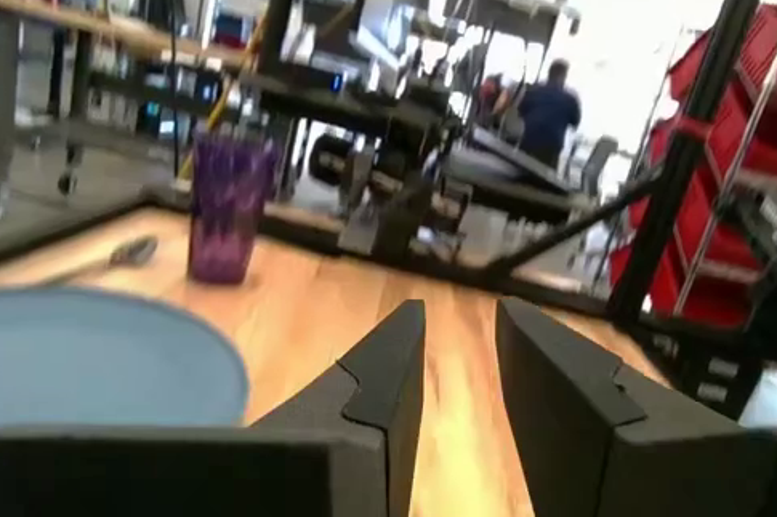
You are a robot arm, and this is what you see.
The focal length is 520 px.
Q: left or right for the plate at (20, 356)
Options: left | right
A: left
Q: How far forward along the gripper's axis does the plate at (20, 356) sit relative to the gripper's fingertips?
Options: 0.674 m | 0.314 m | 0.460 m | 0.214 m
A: 0.214 m
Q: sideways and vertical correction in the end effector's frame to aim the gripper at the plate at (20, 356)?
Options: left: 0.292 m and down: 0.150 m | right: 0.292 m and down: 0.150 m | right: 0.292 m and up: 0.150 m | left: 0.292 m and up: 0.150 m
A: left: 0.292 m and down: 0.150 m
